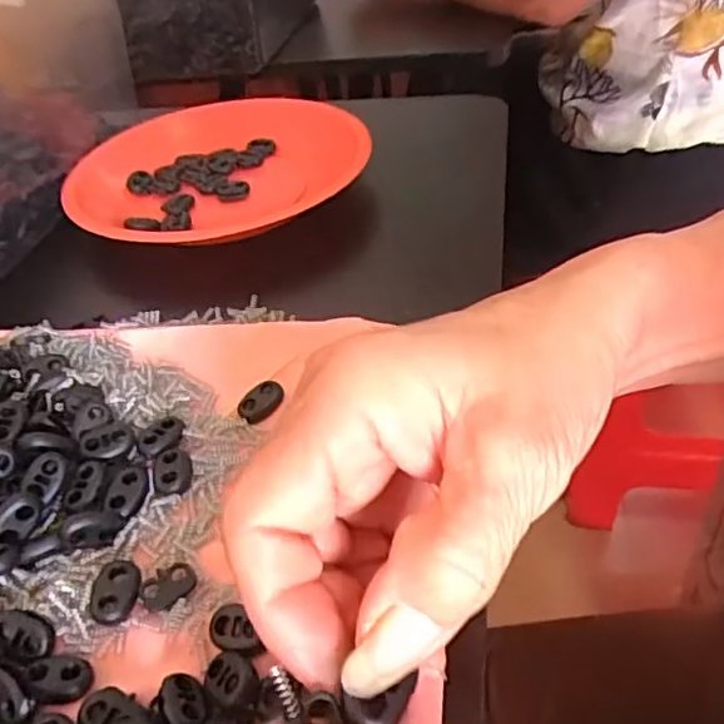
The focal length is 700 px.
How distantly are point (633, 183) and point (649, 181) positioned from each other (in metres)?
0.02

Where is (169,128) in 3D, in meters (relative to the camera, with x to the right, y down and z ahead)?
(-0.136, -0.165, 0.499)

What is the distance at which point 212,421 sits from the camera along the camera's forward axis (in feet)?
1.00

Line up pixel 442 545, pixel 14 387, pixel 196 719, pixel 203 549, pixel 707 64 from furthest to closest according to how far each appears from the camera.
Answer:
1. pixel 707 64
2. pixel 14 387
3. pixel 203 549
4. pixel 196 719
5. pixel 442 545

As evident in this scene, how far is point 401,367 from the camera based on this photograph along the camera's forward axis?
0.16m

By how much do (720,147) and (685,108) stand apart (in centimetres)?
5.3

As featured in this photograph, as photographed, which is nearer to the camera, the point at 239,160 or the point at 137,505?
the point at 137,505

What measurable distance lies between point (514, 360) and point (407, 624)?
65 mm

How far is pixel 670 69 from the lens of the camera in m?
0.69

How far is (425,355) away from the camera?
165 millimetres

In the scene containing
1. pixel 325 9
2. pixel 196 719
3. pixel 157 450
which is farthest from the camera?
pixel 325 9

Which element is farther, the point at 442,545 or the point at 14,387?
the point at 14,387

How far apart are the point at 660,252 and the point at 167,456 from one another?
0.637 ft

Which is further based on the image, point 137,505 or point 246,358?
point 246,358

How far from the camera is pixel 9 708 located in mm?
208

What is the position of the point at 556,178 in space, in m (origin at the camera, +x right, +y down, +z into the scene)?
(0.220, -0.208, 0.797)

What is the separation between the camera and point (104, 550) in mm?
256

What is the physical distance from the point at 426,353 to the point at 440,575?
0.05 metres

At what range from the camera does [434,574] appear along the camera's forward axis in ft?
0.48

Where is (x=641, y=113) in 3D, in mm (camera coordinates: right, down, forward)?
(294, -261, 739)

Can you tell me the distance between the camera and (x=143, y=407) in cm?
30.9

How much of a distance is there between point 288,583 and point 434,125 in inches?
17.47

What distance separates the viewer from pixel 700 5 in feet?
2.13
